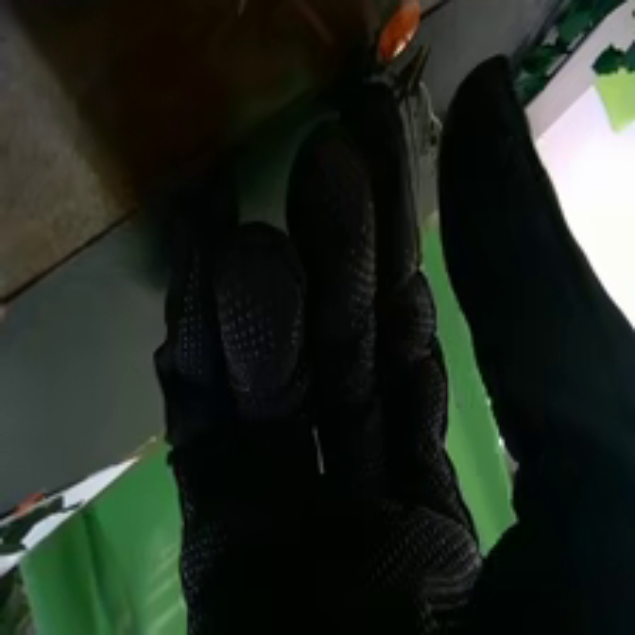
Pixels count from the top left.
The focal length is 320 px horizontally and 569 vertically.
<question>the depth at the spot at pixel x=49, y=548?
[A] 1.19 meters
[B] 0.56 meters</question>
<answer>A</answer>
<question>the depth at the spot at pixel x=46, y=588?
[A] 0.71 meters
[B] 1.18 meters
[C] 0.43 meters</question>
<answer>B</answer>
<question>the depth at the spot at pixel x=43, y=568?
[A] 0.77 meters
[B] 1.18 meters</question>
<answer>B</answer>
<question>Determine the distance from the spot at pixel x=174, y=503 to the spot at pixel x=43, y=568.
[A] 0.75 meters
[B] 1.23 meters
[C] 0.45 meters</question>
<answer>C</answer>
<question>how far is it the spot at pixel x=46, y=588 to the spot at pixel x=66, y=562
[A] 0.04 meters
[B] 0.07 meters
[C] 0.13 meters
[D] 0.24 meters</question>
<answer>B</answer>
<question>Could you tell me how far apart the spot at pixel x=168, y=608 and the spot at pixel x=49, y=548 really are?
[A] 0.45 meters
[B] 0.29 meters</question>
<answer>A</answer>
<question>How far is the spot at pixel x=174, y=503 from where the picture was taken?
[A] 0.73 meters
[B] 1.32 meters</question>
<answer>B</answer>
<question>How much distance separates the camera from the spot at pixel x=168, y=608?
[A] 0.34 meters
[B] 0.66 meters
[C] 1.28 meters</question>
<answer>C</answer>
